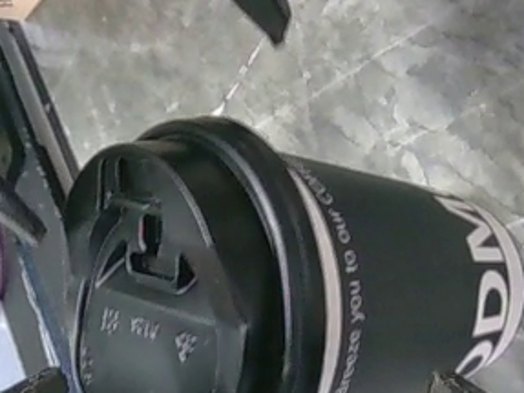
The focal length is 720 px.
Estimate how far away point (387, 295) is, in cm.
16.4
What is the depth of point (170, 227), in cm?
15.3
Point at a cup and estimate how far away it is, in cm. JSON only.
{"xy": [265, 300], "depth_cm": 14.1}
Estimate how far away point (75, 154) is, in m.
0.45
